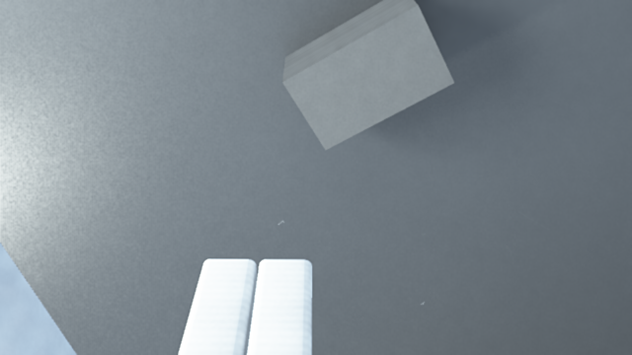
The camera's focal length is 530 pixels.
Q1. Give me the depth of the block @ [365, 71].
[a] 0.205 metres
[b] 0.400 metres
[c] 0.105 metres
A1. a

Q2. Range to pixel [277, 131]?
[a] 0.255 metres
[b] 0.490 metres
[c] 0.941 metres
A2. a

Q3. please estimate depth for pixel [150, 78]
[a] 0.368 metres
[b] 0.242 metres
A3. b

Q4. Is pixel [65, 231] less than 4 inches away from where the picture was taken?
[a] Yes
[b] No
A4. b

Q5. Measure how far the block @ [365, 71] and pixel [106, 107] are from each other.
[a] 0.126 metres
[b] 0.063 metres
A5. a

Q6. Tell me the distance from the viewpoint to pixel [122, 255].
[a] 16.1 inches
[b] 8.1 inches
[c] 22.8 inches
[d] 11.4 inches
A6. d

